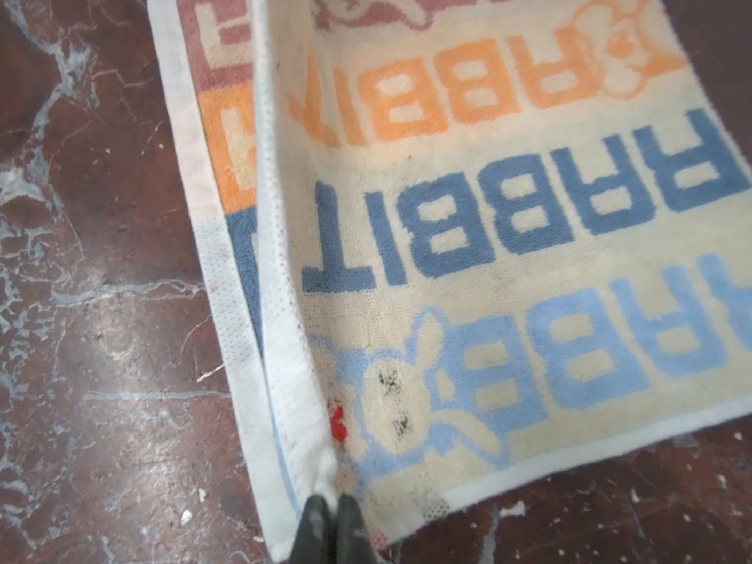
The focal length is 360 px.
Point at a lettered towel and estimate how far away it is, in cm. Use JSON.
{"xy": [519, 287], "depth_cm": 15.3}
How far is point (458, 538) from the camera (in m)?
0.135
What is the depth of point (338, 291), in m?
0.149
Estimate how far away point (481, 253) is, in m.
0.155
